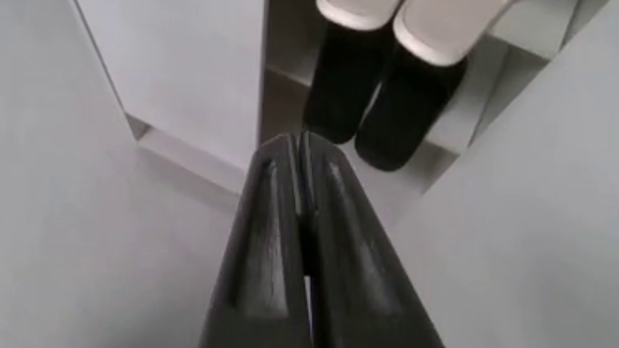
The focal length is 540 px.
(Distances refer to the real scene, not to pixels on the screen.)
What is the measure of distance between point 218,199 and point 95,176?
0.253 m

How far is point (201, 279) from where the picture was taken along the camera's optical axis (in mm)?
989

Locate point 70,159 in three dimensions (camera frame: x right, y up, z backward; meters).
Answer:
(-0.482, 0.029, -1.049)

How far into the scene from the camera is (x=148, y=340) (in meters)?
0.949

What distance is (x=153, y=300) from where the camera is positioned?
96.9cm

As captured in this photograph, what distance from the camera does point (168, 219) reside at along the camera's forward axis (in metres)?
1.023

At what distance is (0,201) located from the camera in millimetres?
1006

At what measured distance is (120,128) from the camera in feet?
3.522

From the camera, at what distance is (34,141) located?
105.7 cm

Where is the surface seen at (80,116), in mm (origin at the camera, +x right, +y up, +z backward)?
(-477, 119, -1084)

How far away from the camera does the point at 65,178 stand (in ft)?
3.397

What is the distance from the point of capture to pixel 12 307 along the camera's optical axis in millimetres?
950

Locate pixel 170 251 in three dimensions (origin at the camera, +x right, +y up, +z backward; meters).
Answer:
(-0.266, -0.146, -1.005)

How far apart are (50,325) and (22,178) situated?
299 millimetres

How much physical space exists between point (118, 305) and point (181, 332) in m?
0.127
